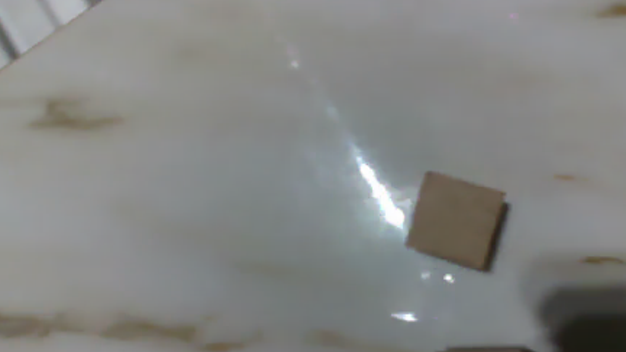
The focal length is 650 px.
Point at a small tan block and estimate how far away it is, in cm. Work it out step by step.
Pixel: (460, 209)
Edges: (414, 209), (496, 232)
Size in the image = sqrt((496 - 414)**2 + (232 - 209)**2) = 85 px
Real size ~ 3.0 cm
Depth = focal length * real size / size in the image = 650 * 3.0 / 85 = 22.9 cm
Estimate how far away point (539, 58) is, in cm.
25.7
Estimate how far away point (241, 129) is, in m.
0.272
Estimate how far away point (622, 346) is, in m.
0.254
